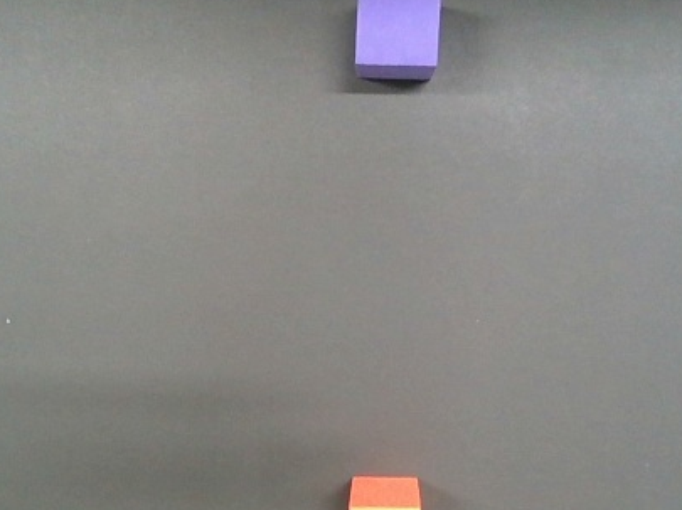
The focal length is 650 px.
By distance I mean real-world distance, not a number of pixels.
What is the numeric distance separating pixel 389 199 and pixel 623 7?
0.240m

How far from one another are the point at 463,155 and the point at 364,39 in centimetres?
13.0

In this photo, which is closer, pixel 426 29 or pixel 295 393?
pixel 426 29

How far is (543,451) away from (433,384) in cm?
11.7

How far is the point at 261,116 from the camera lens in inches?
22.33

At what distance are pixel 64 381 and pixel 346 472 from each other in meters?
0.276

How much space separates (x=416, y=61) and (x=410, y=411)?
29.5 centimetres

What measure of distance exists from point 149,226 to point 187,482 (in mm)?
241

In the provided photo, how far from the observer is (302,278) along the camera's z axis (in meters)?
0.575

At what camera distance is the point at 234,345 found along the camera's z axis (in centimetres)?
58.4

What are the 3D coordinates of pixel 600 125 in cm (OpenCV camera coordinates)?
(21.4, -10.6, 55.0)

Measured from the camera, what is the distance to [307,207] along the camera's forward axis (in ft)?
1.871

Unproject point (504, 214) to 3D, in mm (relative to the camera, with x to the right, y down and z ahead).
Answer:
(139, -34, 561)

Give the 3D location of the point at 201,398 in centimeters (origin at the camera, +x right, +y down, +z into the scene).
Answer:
(-12.9, 13.2, 59.0)

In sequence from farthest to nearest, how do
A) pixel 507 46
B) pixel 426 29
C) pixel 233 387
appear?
1. pixel 233 387
2. pixel 507 46
3. pixel 426 29

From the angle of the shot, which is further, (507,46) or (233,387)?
(233,387)

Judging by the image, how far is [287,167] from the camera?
0.569 metres

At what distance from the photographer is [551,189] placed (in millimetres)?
557

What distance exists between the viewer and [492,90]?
55.4cm

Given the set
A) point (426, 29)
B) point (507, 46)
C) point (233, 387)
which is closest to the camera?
point (426, 29)

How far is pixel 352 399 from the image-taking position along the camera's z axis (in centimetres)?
58.1

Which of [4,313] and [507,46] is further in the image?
[4,313]

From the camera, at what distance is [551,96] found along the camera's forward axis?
551 mm
